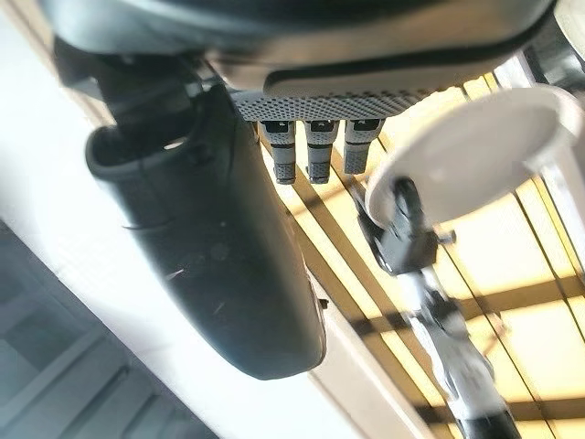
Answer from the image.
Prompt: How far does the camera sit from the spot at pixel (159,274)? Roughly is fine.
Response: Approx. 6 cm

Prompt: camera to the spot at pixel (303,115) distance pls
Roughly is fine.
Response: Approx. 9 cm

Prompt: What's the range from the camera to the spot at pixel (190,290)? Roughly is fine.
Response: Approx. 7 cm

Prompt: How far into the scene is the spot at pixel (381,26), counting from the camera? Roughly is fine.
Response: Approx. 4 cm

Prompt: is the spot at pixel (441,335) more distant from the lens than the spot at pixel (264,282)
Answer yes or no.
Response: Yes

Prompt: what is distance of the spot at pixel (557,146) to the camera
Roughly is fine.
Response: Approx. 28 cm

